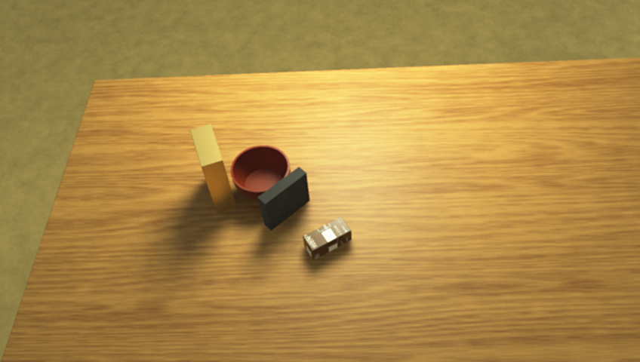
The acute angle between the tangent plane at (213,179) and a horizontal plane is 90°.
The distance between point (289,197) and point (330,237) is 4 inches.
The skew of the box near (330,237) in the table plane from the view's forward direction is 64°.
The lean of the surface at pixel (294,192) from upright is 0°.
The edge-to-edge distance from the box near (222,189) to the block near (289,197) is 3 inches.
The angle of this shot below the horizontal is 53°.
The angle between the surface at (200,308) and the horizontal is 0°.
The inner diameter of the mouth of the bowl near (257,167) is 4 inches.
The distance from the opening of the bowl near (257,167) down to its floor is 2 inches.
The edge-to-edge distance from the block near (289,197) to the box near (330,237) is 3 inches.
